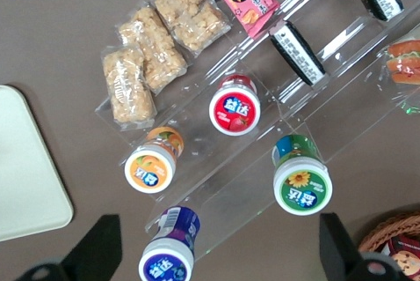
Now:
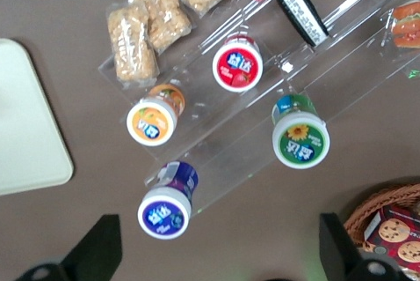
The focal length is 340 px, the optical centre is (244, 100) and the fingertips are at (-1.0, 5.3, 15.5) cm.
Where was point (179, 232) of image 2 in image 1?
out of view
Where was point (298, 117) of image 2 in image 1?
[298, 164]
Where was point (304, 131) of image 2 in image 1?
[306, 178]
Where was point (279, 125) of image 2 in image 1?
[280, 171]
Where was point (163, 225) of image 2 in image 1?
[165, 278]
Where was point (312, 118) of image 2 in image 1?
[313, 164]
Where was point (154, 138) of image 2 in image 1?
[153, 186]
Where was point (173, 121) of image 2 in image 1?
[172, 166]
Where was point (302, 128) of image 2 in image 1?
[303, 174]
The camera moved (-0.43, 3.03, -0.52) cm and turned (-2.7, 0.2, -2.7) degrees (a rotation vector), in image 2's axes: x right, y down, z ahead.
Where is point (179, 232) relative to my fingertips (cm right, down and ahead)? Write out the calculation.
In image 1: out of view, so can't triangulate
Depth by eye ≈ 36.4 cm
Right of the camera = (x - centre x) · depth / focal length = (179 - 244) · 36.4 / 340 = -7.0 cm
Down from the camera = (y - centre y) · depth / focal length = (232 - 100) · 36.4 / 340 = 14.1 cm
From the fingertips = (right, down, depth) - fingertips = (-7.0, 14.1, 36.4) - (-1.0, 5.3, 15.5) = (-6.0, 8.8, 20.9) cm
Between the fingers? no
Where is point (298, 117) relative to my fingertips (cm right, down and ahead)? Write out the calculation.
In image 1: (298, 164)
Lens distortion: small
Without the rotation = (298, 164) rotated by (2.7, -0.2, 2.7) degrees = (294, 150)
Parallax in y = 150 - 117 = 33 px
Pixels from centre = 150 - 100 = 50 px
Depth = (focal length · move down - pixels from centre · move ahead) / parallax = (340 · 3.03 - 50 · (-0.52)) / 33 = (1030.2 - (-26)) / 33 = 1056.2 / 33 = 32.0 cm
Right of the camera = (x - centre x) · depth / focal length = (298 - 244) · 32.0 / 340 = 5.1 cm
Down from the camera = (y - centre y) · depth / focal length = (117 - 100) · 32.0 / 340 = 1.6 cm
From the fingertips = (right, down, depth) - fingertips = (5.1, 1.6, 32.0) - (-1.0, 5.3, 15.5) = (6.1, -3.7, 16.5) cm
Between the fingers? no
